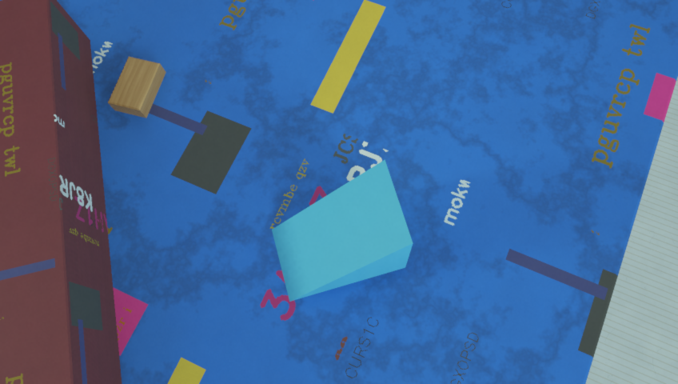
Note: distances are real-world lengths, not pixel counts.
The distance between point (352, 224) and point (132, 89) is 6.9 in.
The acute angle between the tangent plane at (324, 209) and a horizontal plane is 42°.
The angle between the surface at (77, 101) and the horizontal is 90°.
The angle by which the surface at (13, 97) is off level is 0°.
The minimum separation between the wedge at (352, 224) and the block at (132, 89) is 4.5 in.
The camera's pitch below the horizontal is 71°.
